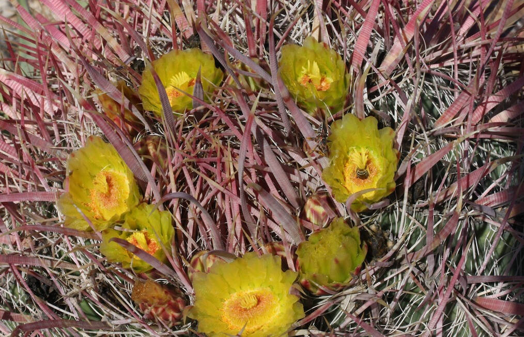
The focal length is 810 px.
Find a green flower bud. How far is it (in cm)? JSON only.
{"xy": [330, 257], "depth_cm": 39.8}
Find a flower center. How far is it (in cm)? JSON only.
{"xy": [250, 309], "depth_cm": 41.3}
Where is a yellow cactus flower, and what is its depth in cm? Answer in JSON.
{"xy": [361, 161], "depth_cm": 43.1}
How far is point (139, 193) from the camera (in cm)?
44.0
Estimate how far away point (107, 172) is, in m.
0.450
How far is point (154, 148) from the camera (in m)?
0.441
